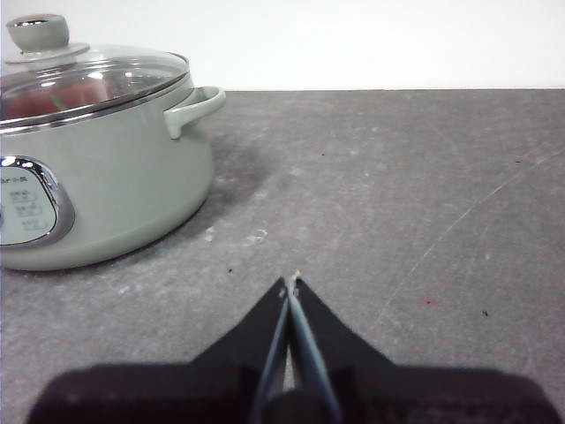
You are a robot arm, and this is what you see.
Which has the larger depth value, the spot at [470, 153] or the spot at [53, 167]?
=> The spot at [470, 153].
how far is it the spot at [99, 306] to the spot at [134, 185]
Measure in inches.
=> 3.9in.
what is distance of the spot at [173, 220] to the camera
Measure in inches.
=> 14.2in.
